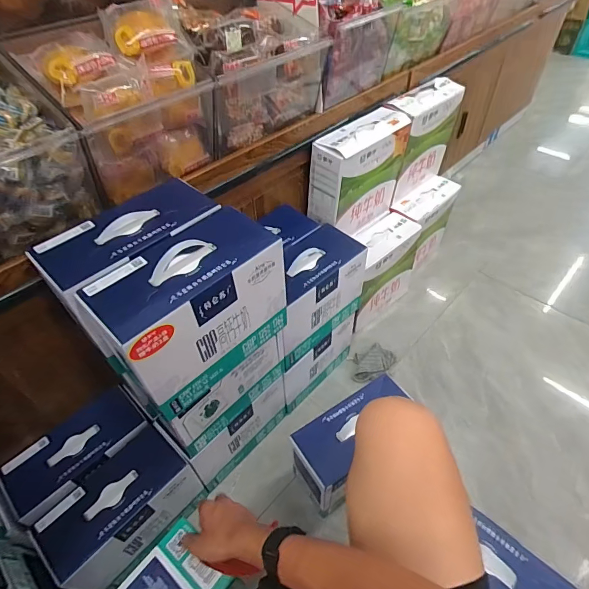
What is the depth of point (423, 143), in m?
1.101
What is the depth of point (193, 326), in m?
0.562
